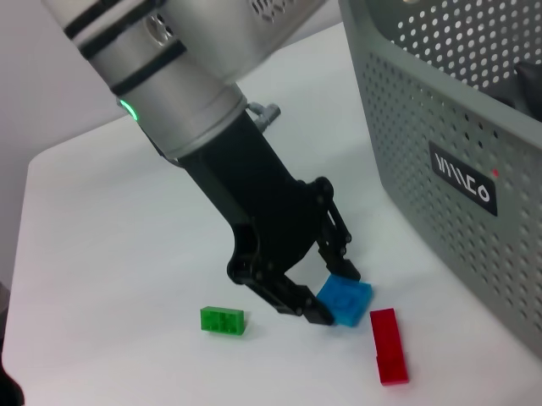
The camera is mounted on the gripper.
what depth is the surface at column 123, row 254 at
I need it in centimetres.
roughly 48.3 cm
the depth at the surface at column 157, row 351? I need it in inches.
roughly 15.0 in
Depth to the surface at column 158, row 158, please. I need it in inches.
roughly 23.8 in
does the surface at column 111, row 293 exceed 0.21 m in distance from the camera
yes
